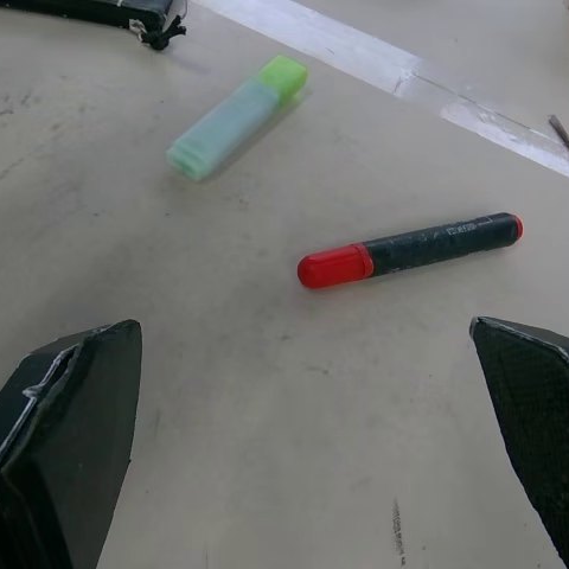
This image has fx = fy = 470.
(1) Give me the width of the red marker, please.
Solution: The red marker: about 16 millimeters.
